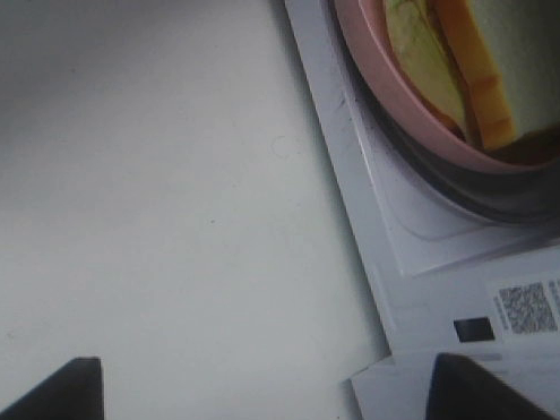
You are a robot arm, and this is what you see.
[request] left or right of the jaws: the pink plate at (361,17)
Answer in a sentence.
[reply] The pink plate at (361,17) is positioned to the gripper's right.
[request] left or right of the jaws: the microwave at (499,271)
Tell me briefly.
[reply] The microwave at (499,271) is positioned to the gripper's right.
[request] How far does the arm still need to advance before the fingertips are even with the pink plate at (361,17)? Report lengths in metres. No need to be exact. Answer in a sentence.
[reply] Only counting the approach direction, the pink plate at (361,17) is forward of the fingertip plane by 0.21 metres.
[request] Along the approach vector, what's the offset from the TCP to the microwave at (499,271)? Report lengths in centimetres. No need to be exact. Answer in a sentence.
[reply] In the gripper's forward direction, the gap from the tips to the microwave at (499,271) measures 12 centimetres.
